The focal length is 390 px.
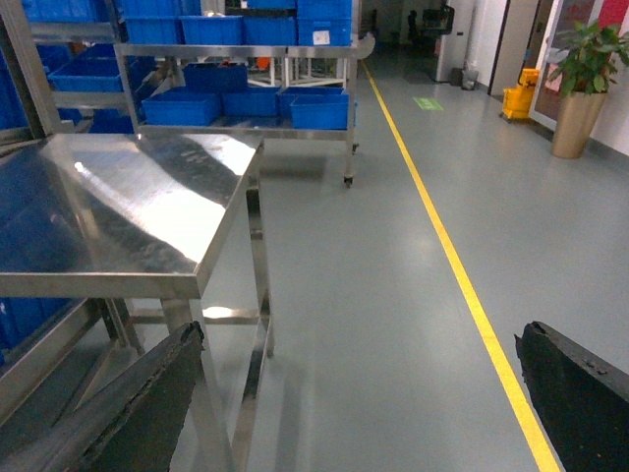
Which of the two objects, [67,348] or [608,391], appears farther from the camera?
[67,348]

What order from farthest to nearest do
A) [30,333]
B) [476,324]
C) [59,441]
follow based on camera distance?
[476,324] > [30,333] > [59,441]

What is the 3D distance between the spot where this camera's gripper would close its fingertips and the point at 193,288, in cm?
42.9

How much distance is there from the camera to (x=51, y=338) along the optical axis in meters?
1.093

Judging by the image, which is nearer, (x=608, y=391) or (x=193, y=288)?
(x=608, y=391)

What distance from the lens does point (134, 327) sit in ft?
4.382

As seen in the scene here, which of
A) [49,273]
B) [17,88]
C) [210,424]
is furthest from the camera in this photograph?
[17,88]

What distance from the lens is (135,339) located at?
1359 mm

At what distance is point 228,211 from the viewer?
0.649 metres

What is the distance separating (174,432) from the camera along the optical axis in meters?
0.087

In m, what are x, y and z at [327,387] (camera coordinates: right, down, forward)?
(0.022, 0.467, 1.287)

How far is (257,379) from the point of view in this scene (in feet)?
3.542

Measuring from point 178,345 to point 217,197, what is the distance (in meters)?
0.627

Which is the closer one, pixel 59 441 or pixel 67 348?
pixel 59 441

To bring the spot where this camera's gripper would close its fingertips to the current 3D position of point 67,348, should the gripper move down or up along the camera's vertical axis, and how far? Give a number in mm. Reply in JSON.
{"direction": "down", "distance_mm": 283}

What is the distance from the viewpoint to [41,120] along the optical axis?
0.983 metres

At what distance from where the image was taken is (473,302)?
166.5 cm

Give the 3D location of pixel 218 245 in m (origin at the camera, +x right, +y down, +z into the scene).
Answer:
(-0.151, 0.001, 0.586)

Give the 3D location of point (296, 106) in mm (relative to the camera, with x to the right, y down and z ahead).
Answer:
(-158, -887, 2543)

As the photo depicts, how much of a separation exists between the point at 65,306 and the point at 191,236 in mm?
898

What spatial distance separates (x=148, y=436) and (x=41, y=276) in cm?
51.8

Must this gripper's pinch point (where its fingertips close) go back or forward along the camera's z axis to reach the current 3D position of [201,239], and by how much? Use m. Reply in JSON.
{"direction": "forward", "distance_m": 0.457}

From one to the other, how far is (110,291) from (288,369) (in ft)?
3.098

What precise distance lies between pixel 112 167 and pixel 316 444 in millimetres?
891

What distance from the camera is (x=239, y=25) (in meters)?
2.395

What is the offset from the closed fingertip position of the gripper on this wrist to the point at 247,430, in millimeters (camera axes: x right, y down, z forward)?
(-188, 430, 861)

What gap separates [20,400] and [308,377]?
78.4cm
